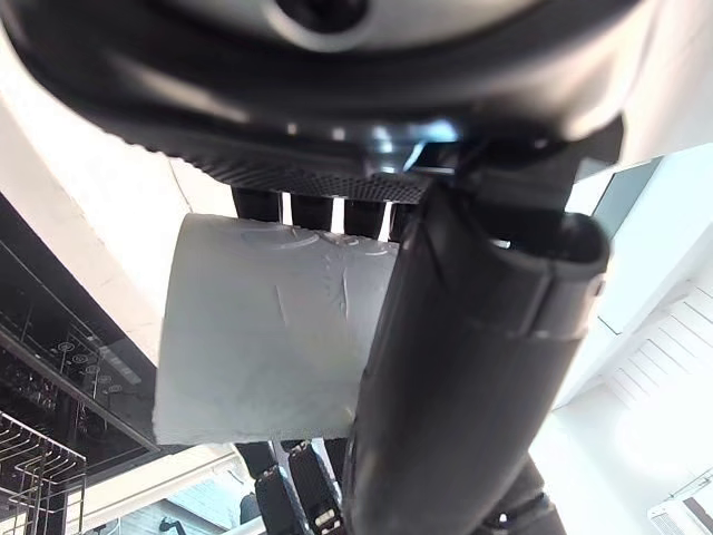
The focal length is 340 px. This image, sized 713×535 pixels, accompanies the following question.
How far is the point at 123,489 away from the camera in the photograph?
688mm

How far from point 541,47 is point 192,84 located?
5.1 centimetres

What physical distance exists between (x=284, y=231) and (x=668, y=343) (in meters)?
2.721

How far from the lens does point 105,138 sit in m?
0.323

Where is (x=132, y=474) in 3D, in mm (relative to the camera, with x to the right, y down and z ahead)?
(-468, 383, 663)

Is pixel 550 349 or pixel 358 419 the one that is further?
pixel 358 419

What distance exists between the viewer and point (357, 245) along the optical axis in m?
0.105

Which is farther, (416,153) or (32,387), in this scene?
(32,387)

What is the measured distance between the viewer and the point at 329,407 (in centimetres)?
9.3

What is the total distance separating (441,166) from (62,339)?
485mm

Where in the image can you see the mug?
(267, 330)

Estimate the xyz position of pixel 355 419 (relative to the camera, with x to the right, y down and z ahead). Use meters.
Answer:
(-0.004, 0.036, 0.087)

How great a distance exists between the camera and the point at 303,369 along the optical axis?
9.2cm

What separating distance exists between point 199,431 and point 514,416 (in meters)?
0.079

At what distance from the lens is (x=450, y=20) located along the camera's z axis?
0.146ft

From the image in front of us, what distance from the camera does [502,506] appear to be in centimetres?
10.7

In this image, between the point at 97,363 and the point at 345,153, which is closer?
the point at 345,153

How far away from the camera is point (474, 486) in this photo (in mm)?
73
